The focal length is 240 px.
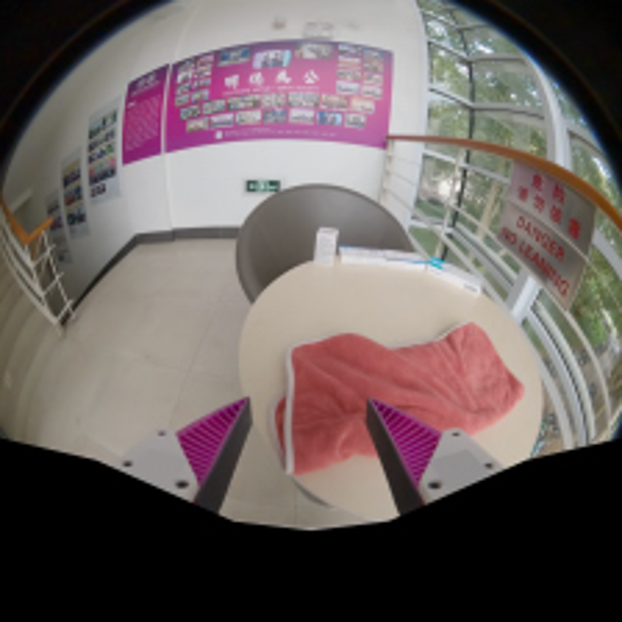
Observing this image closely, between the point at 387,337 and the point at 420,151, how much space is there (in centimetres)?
225.4

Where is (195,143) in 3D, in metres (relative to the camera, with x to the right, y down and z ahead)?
(-1.128, -1.630, 1.735)

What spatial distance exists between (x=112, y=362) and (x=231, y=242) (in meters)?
1.676

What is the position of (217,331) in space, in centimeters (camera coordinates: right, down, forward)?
(-56.3, 13.1, 138.9)

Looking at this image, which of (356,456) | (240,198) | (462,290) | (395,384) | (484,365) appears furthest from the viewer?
(240,198)

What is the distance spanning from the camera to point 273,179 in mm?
2048

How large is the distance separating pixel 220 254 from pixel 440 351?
218.9cm

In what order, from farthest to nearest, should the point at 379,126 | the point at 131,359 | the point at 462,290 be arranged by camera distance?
1. the point at 379,126
2. the point at 131,359
3. the point at 462,290

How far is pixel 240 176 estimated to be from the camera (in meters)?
2.016

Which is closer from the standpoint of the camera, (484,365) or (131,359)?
(484,365)

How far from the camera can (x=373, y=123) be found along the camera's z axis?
1.642 m

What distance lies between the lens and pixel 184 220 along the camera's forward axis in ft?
7.494

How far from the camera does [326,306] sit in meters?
0.427

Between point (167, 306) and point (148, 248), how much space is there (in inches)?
52.33

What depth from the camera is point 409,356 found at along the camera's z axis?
311 mm

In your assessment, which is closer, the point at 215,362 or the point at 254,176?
the point at 215,362

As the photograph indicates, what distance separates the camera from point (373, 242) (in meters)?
1.132

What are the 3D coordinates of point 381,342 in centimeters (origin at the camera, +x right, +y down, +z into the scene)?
(10.9, 5.1, 36.5)

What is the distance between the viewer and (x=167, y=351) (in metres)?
1.235

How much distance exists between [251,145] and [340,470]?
239.8 cm

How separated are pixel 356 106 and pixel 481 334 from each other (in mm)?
2190

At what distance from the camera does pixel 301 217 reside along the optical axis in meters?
1.084

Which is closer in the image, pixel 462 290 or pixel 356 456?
pixel 356 456
